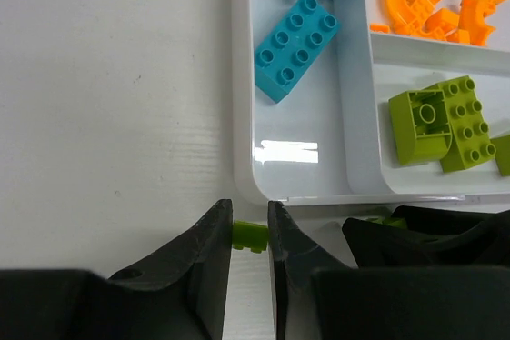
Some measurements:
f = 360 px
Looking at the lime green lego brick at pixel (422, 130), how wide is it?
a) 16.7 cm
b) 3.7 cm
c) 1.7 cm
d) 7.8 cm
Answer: b
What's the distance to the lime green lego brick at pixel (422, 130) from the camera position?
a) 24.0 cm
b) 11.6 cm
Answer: a
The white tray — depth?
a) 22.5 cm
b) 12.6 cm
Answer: a
